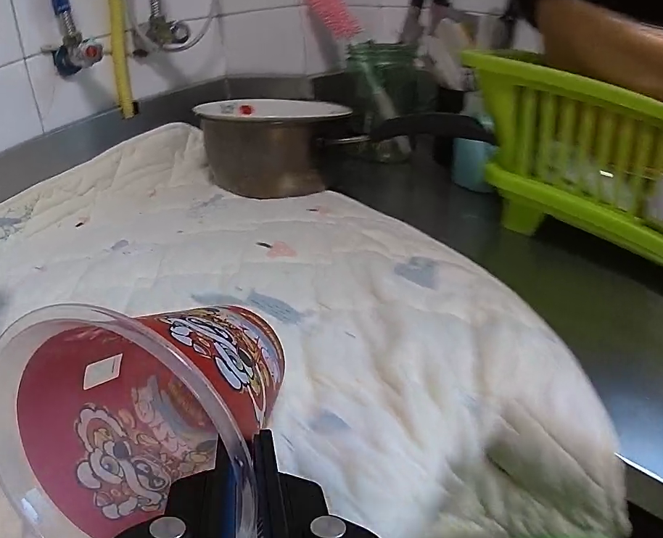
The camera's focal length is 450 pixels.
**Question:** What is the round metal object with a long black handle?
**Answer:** a saucepan

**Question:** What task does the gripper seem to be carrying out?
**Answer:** picking up or placing a cup

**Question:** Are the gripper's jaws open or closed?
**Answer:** closed on the cup's rim

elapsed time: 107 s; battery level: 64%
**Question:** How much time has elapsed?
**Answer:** 107 s

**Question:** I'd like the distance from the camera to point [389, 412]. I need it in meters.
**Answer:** 0.240

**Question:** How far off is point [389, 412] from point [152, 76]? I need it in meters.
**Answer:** 0.571

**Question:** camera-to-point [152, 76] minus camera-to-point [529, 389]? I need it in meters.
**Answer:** 0.317

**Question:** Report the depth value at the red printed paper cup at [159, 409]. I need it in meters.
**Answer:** 0.150

